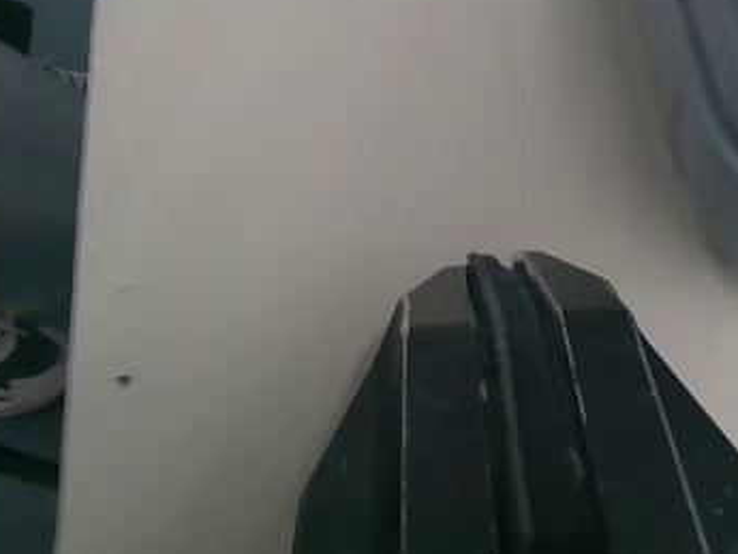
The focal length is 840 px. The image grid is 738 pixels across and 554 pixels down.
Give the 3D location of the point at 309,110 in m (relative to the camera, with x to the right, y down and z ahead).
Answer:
(-0.008, -0.024, 0.118)

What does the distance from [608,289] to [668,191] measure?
0.107 feet

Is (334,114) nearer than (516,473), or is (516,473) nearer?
(516,473)

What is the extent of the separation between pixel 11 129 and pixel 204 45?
0.781ft

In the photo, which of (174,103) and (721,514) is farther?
(174,103)

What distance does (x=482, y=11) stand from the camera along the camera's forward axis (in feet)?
0.397

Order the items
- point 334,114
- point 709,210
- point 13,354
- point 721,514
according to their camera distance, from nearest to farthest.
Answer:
1. point 721,514
2. point 709,210
3. point 334,114
4. point 13,354

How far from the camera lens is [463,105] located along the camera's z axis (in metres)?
0.115

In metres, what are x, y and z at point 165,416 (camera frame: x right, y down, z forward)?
(-0.023, 0.015, 0.099)

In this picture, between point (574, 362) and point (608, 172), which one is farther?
point (608, 172)

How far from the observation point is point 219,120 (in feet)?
0.390

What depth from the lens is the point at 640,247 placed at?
0.100 m

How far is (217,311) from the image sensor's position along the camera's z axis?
106 mm

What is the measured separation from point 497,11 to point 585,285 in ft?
0.191

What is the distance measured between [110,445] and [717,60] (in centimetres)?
7.7

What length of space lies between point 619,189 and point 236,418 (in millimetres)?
54

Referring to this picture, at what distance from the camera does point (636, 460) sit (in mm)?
62

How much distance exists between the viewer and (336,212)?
0.360 feet

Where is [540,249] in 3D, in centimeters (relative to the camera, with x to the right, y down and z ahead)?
(2.1, -0.3, 10.0)

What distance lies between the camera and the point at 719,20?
3.12 inches

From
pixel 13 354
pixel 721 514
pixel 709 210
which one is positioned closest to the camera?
pixel 721 514

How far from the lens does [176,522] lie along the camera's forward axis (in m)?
0.094

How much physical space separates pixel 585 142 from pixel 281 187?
1.61 inches
